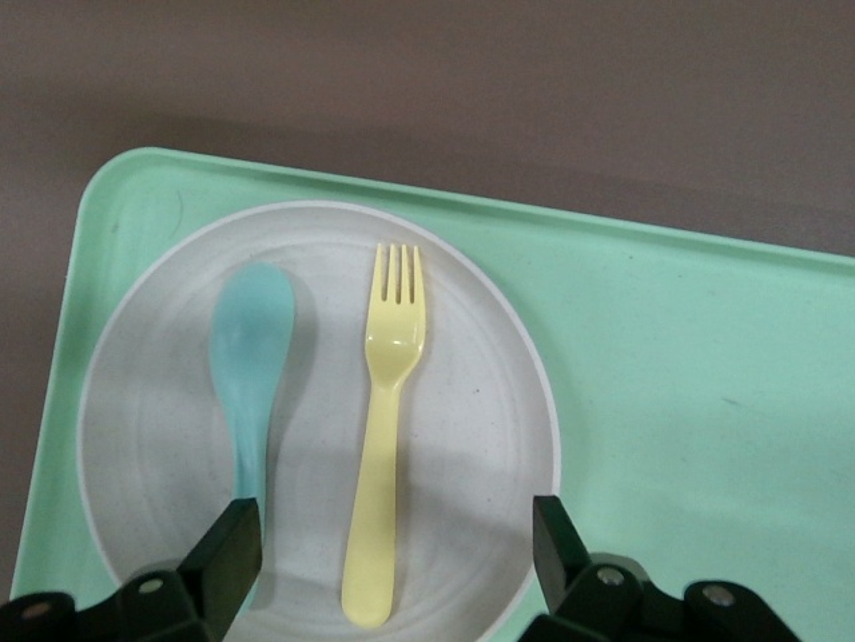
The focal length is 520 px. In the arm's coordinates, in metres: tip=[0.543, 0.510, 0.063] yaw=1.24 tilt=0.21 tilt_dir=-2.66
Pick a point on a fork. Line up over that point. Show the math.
Fork: pixel (380, 443)
Spot straight below the gripper: (424, 467)
Offset right in the image ≈ -0.017 m
Offset up in the image ≈ 0.012 m
Image right, in the arm's axes = (cos(yaw), sin(yaw)) = (cos(1.24), sin(1.24)) = (0.325, 0.946)
Image up, in the arm's axes = (-sin(yaw), cos(yaw)) = (-0.946, 0.325)
Move = offset right × image right + offset up × image up = -0.017 × (0.325, 0.946) + 0.012 × (-0.946, 0.325) = (-0.017, -0.012) m
New position = tip + move = (0.543, 0.510) + (-0.017, -0.012) = (0.526, 0.498) m
Length of the move = √((-0.017)² + (-0.012)²) = 0.021 m
Lined up to begin with (within 0.02 m)? 0.021 ≥ 0.02, so no
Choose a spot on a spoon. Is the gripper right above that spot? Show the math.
Spoon: pixel (250, 363)
Spot straight below the gripper: (424, 467)
Offset right in the image ≈ -0.069 m
Offset up in the image ≈ 0.046 m
Image right, in the arm's axes = (cos(yaw), sin(yaw)) = (cos(1.24), sin(1.24)) = (0.325, 0.946)
Image up, in the arm's axes = (-sin(yaw), cos(yaw)) = (-0.946, 0.325)
Move = offset right × image right + offset up × image up = -0.069 × (0.325, 0.946) + 0.046 × (-0.946, 0.325) = (-0.066, -0.050) m
New position = tip + move = (0.543, 0.510) + (-0.066, -0.050) = (0.477, 0.460) m
Length of the move = √((-0.066)² + (-0.050)²) = 0.083 m
Lined up (within 0.02 m)? 0.083 ≥ 0.02, so no
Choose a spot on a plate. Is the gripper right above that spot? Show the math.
Plate: pixel (482, 387)
Spot straight below the gripper: (424, 467)
Offset right in the image ≈ 0.025 m
Offset up in the image ≈ 0.034 m
Image right, in the arm's axes = (cos(yaw), sin(yaw)) = (cos(1.24), sin(1.24)) = (0.325, 0.946)
Image up, in the arm's axes = (-sin(yaw), cos(yaw)) = (-0.946, 0.325)
Move = offset right × image right + offset up × image up = 0.025 × (0.325, 0.946) + 0.034 × (-0.946, 0.325) = (-0.024, 0.035) m
New position = tip + move = (0.543, 0.510) + (-0.024, 0.035) = (0.519, 0.545) m
Length of the move = √((-0.024)² + 0.035²) = 0.042 m
Lined up (within 0.02 m)? 0.042 ≥ 0.02, so no
